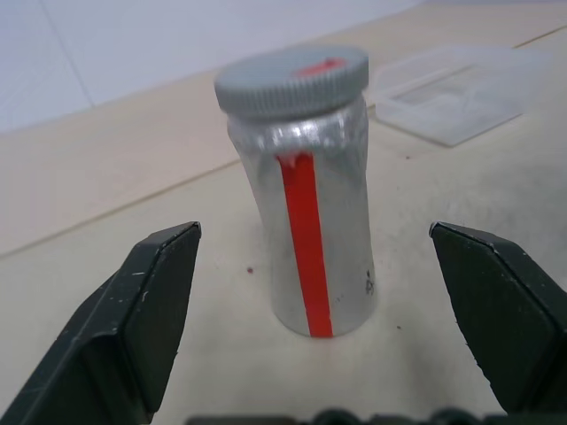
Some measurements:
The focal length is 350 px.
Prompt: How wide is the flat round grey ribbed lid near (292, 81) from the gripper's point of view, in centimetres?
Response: Approximately 1.9 centimeters

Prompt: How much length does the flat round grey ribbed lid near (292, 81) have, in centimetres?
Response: Approximately 4.7 centimeters

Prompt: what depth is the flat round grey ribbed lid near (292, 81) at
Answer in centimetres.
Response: Approximately 9.6 centimeters

